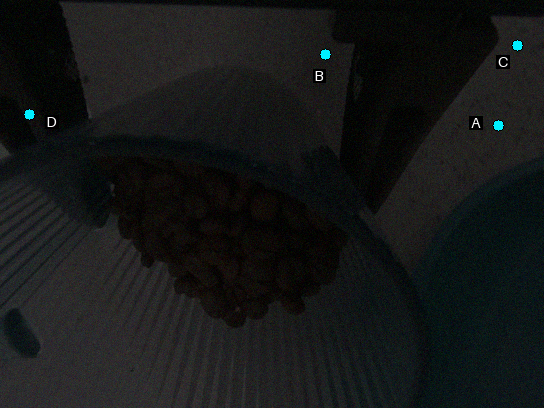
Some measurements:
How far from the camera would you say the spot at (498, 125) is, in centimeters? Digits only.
21.8

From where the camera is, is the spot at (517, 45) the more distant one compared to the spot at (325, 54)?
no

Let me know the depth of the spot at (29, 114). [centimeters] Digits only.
8.1

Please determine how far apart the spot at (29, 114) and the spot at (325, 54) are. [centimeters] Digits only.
23.6

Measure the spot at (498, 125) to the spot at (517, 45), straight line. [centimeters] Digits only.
4.4

